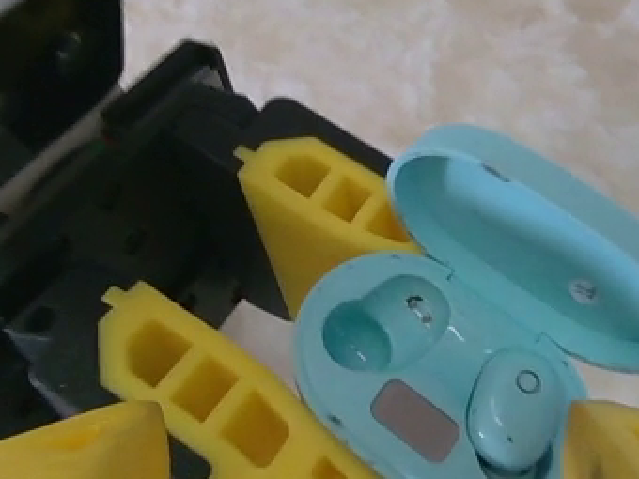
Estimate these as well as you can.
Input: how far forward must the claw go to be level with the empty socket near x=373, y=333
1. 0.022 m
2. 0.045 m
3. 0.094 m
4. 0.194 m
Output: 2
